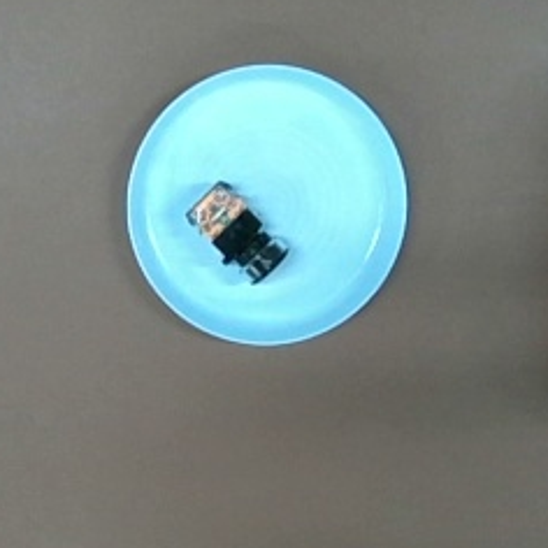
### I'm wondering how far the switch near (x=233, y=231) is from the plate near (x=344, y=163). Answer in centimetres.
Roughly 9.2 centimetres in a straight line.

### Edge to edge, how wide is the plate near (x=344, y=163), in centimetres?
I'd put it at 18.8 centimetres.

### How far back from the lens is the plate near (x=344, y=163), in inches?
I'd estimate 23.9 inches.

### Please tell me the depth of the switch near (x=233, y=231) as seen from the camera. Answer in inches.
I'd say 23.1 inches.

